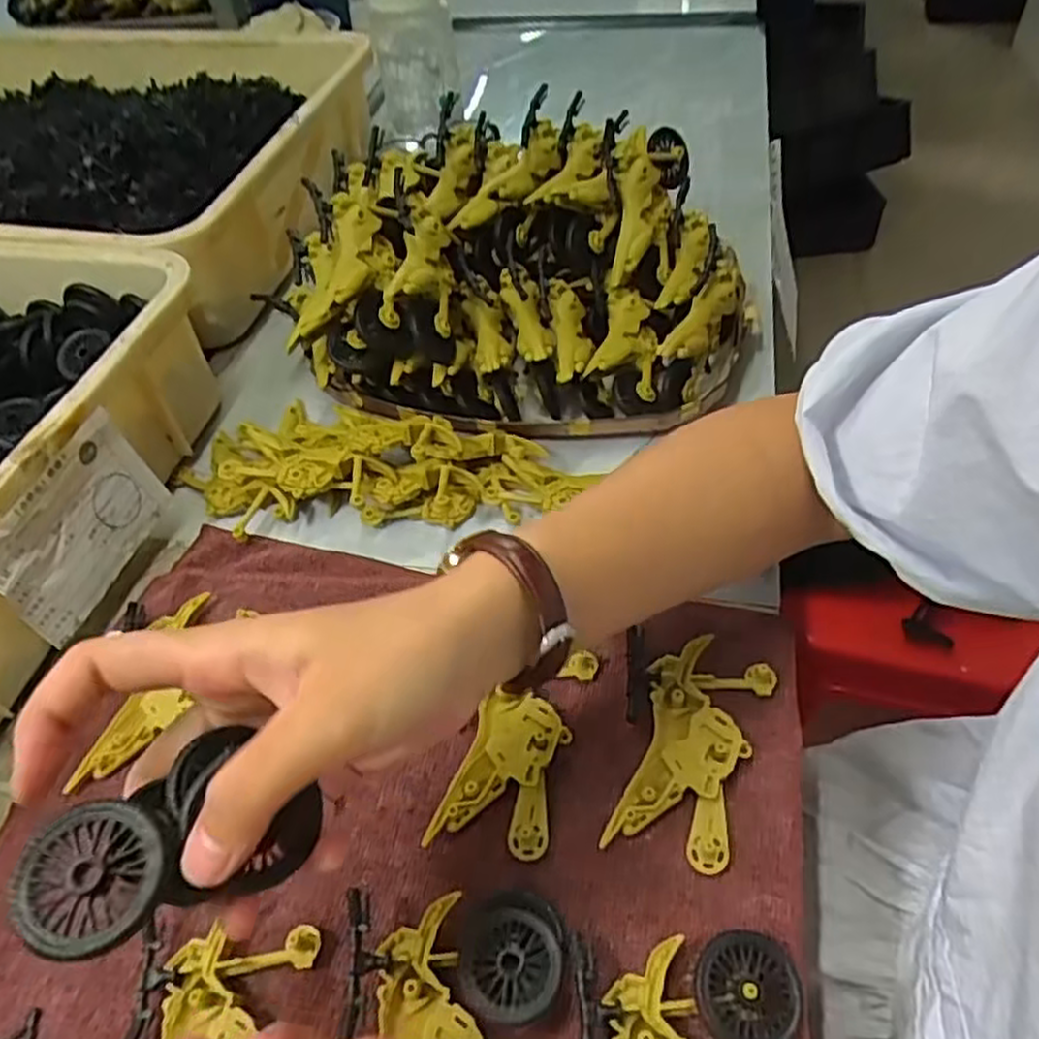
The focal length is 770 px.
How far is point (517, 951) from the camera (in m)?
0.280
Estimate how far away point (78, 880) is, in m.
0.197
